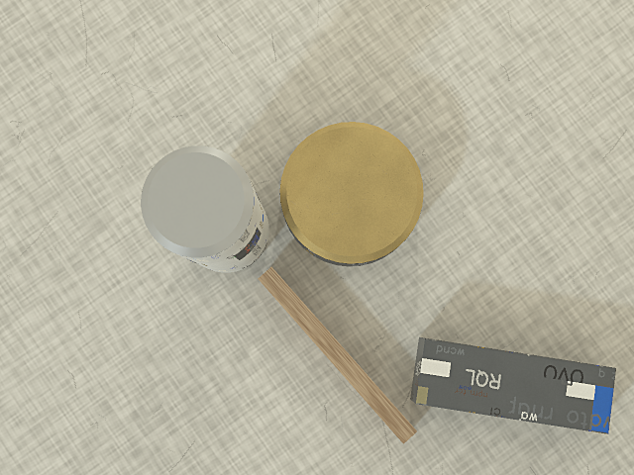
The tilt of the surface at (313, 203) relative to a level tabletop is 0°.
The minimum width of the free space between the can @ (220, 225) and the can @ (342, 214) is 0.4 inches.
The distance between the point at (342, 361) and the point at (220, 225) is 5.8 inches.
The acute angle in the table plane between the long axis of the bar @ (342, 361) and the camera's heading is 42°.
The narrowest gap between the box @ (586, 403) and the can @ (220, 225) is 4.3 inches.
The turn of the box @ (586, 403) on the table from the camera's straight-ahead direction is 81°.
